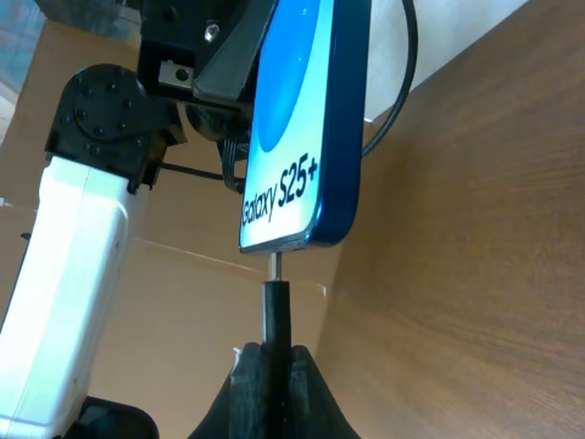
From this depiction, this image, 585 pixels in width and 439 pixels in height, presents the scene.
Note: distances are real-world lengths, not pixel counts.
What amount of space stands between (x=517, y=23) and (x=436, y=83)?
0.592ft

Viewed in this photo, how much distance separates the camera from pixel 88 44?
87.7 centimetres

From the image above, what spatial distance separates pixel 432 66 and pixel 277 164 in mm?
672

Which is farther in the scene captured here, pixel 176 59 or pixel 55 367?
pixel 55 367

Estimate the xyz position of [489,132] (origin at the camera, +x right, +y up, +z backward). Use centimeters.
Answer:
(24.3, 10.8, -49.2)

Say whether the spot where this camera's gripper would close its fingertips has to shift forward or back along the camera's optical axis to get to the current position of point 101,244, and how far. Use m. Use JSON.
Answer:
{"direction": "forward", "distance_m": 0.162}

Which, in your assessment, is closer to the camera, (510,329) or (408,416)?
(510,329)

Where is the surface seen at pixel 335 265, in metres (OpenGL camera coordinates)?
(0.098, -0.104, -0.904)

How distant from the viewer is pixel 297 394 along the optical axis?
0.222ft

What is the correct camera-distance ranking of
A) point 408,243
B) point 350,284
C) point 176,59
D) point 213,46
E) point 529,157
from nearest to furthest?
point 213,46
point 176,59
point 529,157
point 408,243
point 350,284

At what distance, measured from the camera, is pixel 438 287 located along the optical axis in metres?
0.508

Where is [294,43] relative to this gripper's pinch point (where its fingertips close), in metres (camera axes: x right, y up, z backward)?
(0.003, 0.078, -0.003)

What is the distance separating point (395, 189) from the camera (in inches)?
28.32

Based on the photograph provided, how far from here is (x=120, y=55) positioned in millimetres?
883

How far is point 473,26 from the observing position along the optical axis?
55.5 cm

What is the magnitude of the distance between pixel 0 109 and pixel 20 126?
1549 mm

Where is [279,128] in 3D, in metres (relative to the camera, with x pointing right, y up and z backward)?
(-0.003, 0.023, -0.102)

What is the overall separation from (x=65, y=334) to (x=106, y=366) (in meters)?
0.651

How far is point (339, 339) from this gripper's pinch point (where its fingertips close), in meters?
0.722

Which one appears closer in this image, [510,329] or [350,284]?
[510,329]

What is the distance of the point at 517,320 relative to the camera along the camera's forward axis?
369 mm

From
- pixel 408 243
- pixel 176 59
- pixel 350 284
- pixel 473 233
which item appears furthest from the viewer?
pixel 350 284

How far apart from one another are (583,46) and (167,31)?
1.320 feet

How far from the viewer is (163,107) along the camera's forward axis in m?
0.255

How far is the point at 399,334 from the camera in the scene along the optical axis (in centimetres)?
56.5

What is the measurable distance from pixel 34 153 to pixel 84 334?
0.743 meters

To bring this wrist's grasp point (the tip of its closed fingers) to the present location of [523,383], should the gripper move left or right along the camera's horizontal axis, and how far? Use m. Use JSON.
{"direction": "right", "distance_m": 0.202}
